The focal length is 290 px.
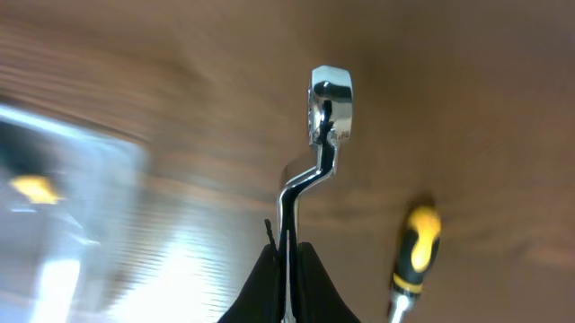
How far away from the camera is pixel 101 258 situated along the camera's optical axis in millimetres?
257

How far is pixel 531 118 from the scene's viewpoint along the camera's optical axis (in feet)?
0.889

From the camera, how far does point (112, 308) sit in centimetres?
26.1

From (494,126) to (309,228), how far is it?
0.197 metres

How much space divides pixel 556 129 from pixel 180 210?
14.09 inches

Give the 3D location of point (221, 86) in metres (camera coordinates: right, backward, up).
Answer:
(-0.055, -0.255, 0.065)

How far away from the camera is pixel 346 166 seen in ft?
0.867

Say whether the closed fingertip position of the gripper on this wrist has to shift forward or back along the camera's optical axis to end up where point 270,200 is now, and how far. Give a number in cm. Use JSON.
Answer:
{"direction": "forward", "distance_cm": 16.8}

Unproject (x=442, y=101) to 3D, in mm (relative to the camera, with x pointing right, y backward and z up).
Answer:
(144, -266, 54)

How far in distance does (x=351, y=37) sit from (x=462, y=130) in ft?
0.438

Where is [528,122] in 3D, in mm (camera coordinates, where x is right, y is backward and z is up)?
(229, -271, 36)

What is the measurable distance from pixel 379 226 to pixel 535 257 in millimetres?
159

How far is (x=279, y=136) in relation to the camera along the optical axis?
0.260 metres

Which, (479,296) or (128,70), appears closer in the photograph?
(128,70)

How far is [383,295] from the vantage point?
0.273 metres

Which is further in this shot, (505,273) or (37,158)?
(505,273)

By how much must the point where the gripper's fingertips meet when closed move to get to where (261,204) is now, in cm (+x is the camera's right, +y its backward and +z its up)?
(-2.0, -16.7, -0.5)

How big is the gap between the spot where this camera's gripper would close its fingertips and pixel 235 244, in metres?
0.179

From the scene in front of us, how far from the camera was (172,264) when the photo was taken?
261mm

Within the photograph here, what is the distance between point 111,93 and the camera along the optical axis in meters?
0.250

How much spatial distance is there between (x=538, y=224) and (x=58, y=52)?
464 millimetres

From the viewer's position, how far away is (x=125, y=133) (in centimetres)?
25.2

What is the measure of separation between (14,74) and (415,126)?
351 millimetres

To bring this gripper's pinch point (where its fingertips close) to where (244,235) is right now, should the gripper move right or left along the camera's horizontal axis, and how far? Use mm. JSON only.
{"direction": "left", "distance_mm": 36}

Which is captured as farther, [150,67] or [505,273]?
[505,273]
